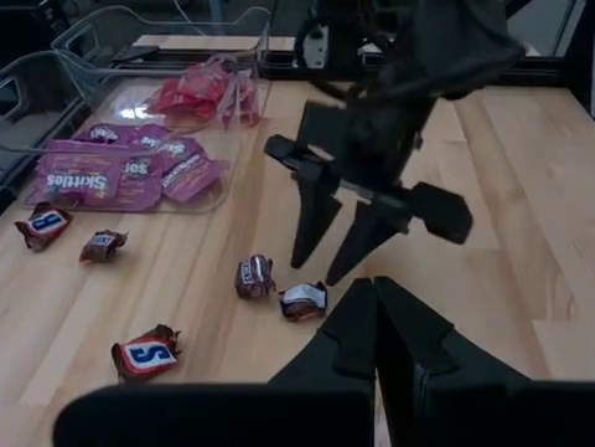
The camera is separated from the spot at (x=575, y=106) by 57 centimetres.
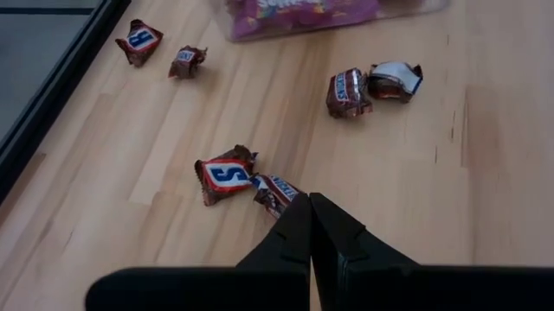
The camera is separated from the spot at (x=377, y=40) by 26 centimetres.
